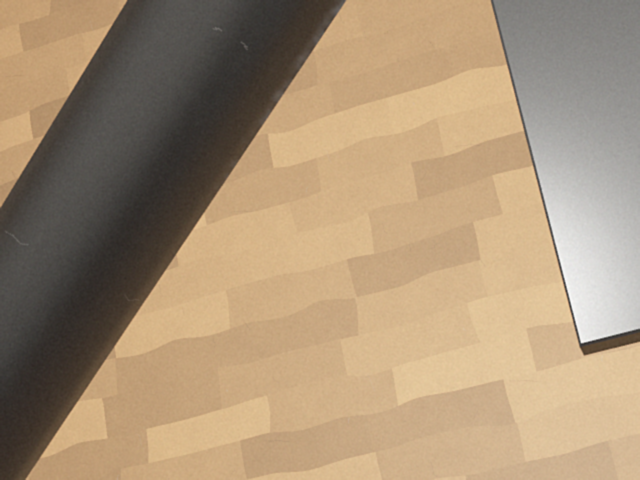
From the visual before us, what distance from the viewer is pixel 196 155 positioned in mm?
303

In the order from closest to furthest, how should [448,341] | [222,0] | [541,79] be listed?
[222,0]
[541,79]
[448,341]

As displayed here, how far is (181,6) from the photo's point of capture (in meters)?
0.290

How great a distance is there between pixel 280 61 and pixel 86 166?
0.053 m

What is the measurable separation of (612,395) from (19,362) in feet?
4.059

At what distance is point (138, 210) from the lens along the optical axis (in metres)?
0.305

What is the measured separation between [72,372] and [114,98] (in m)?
0.075

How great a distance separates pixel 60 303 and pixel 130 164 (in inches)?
1.61

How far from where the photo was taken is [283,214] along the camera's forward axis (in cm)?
167.8

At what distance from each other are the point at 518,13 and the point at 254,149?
86.8 cm

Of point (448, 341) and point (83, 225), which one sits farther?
point (448, 341)

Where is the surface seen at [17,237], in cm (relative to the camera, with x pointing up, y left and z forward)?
(0.1, 7.5, 31.2)

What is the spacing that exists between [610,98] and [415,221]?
2.552 ft

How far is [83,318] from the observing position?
12.43 inches

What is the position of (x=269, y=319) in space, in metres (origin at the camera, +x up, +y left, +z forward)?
(-0.104, 0.066, 1.638)

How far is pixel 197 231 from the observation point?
1711mm

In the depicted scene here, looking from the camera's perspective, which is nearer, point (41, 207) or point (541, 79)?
point (41, 207)

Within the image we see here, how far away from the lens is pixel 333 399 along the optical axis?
1.577m

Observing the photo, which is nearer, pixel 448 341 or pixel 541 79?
pixel 541 79

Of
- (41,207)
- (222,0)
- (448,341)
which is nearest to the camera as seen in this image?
(222,0)

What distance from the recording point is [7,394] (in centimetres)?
32.1

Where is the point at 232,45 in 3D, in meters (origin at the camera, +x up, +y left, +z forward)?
(0.045, 0.020, 0.291)

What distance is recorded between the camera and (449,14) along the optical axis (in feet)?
5.555
